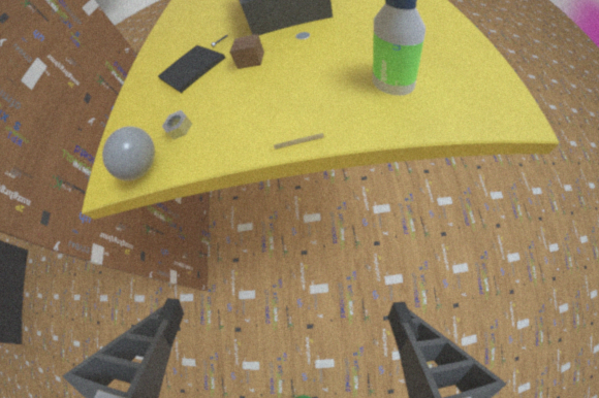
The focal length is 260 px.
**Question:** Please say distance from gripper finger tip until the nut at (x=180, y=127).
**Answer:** 27.1cm

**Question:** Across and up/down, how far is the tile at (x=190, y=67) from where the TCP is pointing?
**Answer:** Left by 15.1cm / up by 12.8cm

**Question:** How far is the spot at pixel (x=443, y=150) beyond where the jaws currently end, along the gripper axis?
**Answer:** 17.5cm

